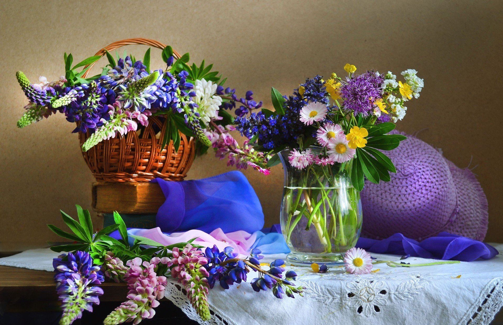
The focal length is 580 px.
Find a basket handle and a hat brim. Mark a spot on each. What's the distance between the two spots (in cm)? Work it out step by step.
Basket handle: pixel (127, 43), depth ~ 99.8 cm
Hat brim: pixel (468, 205), depth ~ 104.5 cm
Gap in the image plane ~ 67.0 cm
Depth gap = 104.5 - 99.8 = 4.7 cm
Distance = sqrt(gap in the image plane**2 + depth gap**2) = sqrt(67.0**2 + 4.7**2) = 67.2 cm
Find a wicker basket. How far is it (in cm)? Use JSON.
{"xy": [139, 146], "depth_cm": 94.0}
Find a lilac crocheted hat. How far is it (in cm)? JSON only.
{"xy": [424, 197], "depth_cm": 98.7}
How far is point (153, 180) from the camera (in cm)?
94.9
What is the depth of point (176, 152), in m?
0.977
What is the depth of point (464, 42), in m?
1.176
